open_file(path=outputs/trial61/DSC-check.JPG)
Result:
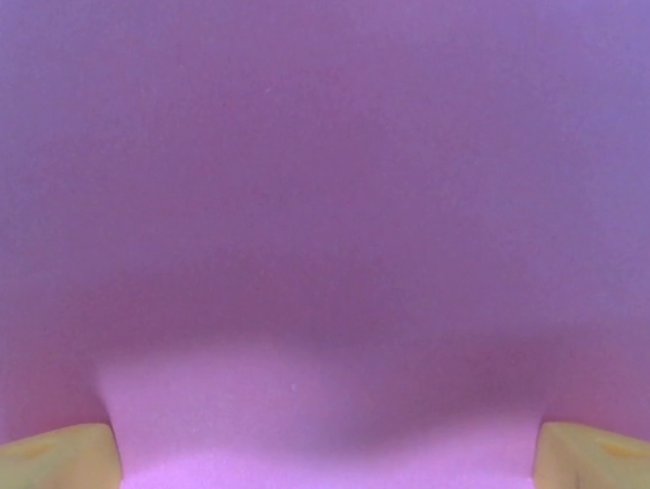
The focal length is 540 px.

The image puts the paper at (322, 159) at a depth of 7.6 centimeters.
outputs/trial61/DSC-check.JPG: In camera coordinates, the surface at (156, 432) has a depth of 9.1 centimeters.
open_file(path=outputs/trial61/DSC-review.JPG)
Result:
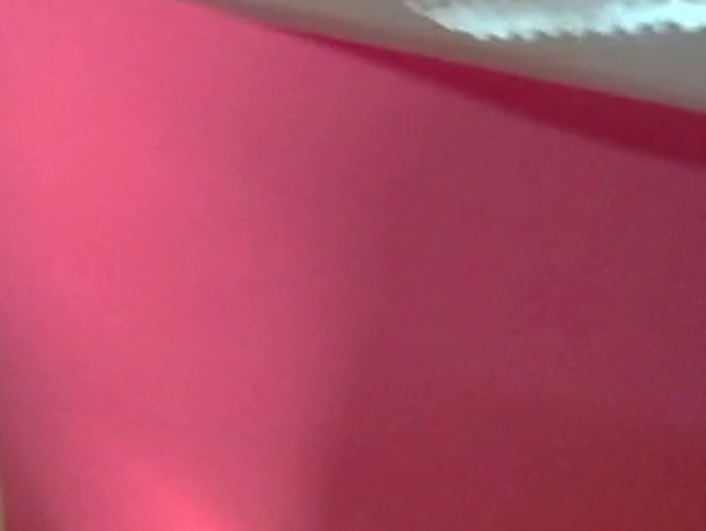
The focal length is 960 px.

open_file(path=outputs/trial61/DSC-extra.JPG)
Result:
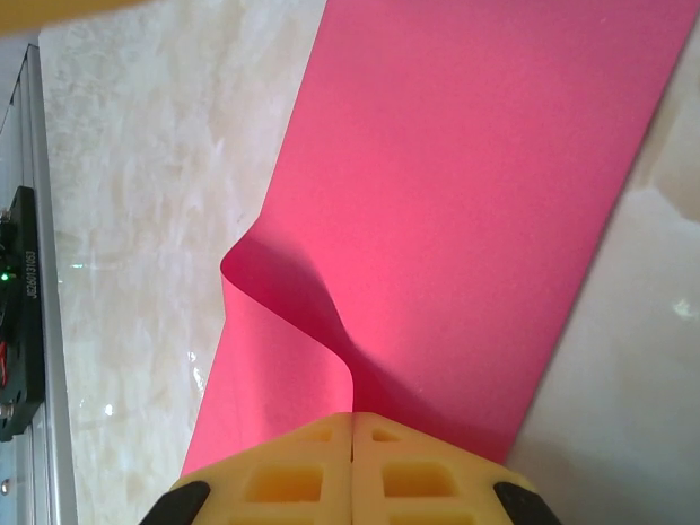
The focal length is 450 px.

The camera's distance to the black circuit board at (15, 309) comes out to 30.0 centimeters.
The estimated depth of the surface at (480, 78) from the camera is 9.3 centimeters.
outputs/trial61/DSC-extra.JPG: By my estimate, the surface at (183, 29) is 20.1 centimeters from the camera.
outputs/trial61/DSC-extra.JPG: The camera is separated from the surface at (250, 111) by 15.3 centimeters.
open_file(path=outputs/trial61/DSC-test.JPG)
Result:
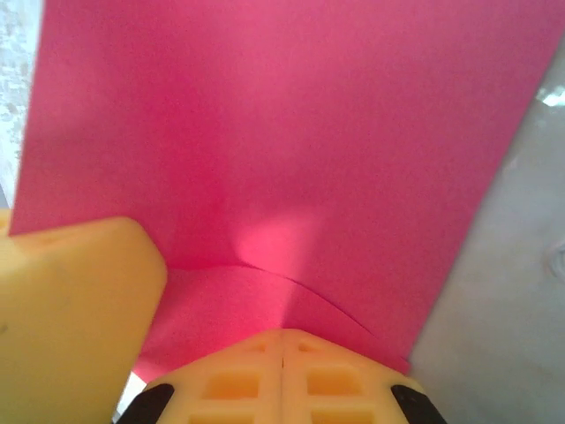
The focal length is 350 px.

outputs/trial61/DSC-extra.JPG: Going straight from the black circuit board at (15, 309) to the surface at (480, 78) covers 33.6 centimeters.
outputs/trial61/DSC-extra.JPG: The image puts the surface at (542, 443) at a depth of 7.6 centimeters.
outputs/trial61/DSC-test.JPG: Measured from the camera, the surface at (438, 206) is 6.1 centimeters away.
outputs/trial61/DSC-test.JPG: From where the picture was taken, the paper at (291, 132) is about 7.4 centimeters away.
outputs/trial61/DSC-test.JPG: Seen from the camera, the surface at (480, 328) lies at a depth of 6.2 centimeters.
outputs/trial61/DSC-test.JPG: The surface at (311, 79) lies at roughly 6.8 centimeters from the camera.
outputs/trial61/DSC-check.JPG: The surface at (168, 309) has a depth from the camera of 8.3 centimeters.
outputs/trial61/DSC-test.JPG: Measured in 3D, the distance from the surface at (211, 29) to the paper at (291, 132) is 2.9 centimeters.
